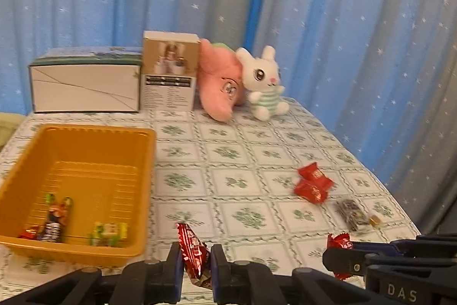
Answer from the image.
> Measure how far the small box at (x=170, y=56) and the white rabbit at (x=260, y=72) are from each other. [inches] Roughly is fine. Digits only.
9
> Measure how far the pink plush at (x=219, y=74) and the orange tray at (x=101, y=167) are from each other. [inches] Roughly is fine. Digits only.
15
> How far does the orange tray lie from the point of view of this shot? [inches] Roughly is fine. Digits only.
19
